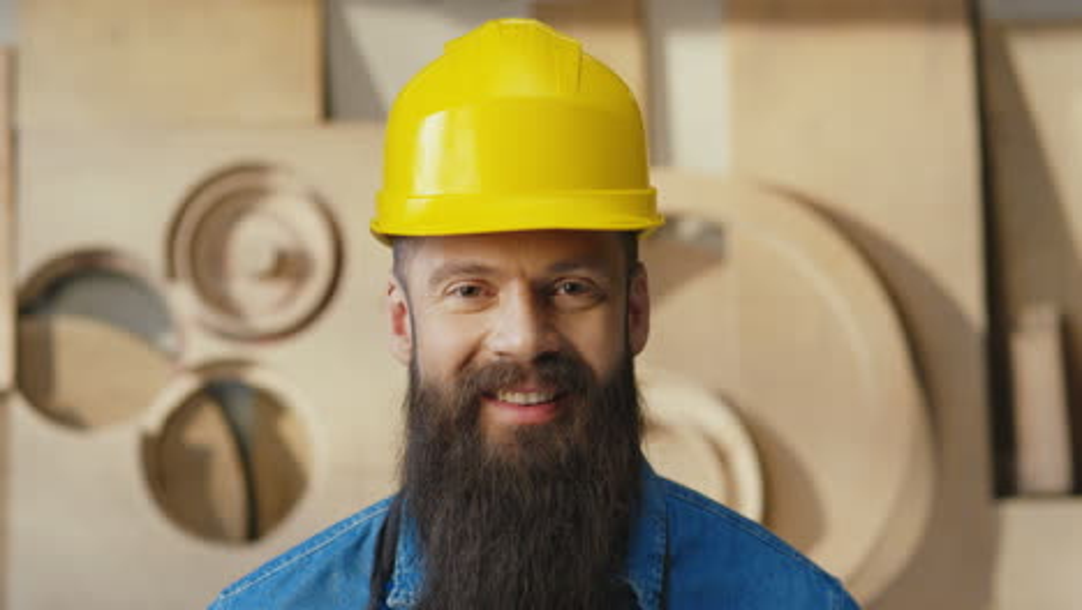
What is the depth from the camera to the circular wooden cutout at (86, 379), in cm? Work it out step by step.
Edges: (15, 372), (174, 372)
Physical size across the line of sight ≈ 27.2 cm
Size in pixels = 174 - 15 = 159 px
Focal length ≈ 1200 px
Depth = focal length · physical size / size in pixels = 1200 · 27.2 / 159 = 205.3 cm
